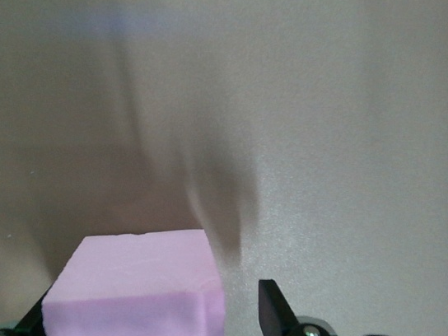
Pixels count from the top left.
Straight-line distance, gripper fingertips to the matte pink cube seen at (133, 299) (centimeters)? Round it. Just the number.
6

